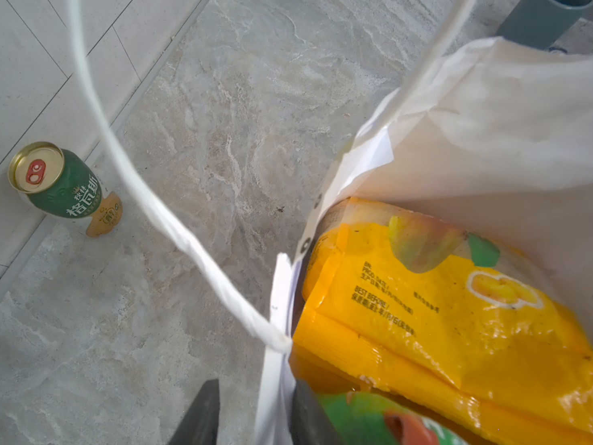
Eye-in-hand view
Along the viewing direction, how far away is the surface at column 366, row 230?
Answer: 17.4 centimetres, roughly.
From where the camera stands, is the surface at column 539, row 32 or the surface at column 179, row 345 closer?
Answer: It's the surface at column 179, row 345.
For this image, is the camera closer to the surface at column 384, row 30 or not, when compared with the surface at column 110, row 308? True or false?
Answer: False.
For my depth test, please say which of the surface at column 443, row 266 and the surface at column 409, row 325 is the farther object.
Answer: The surface at column 443, row 266, it's more distant.
